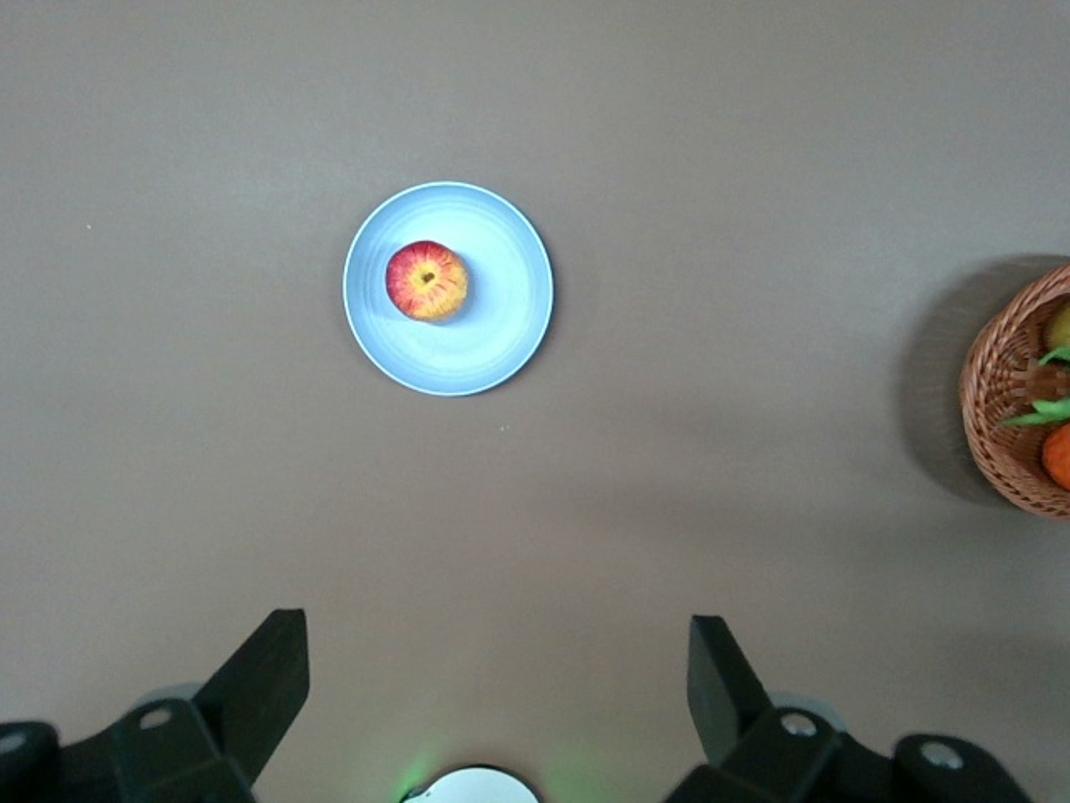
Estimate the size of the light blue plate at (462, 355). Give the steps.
Actual size ≈ 20.1 cm
Endpoints: (448, 183), (448, 395)
Size in the image = 395 - 183 = 212 px
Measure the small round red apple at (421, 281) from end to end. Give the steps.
Actual size ≈ 7.1 cm
Endpoints: (387, 281), (467, 281)
Size in the image = 467 - 387 = 80 px
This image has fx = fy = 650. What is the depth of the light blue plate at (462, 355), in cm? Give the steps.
Distance from the camera = focal length · actual size / size in the image = 650 · 20.1 / 212 = 61.6 cm
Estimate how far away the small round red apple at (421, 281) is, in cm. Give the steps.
Distance from the camera = focal length · actual size / size in the image = 650 · 7.1 / 80 = 57.7 cm
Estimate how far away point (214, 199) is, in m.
0.633
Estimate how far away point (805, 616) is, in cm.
68.2
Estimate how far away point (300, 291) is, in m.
0.646
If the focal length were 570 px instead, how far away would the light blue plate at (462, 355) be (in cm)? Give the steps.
Distance from the camera = focal length · actual size / size in the image = 570 · 20.1 / 212 = 54.0 cm
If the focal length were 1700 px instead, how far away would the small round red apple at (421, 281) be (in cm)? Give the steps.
Distance from the camera = focal length · actual size / size in the image = 1700 · 7.1 / 80 = 150.9 cm
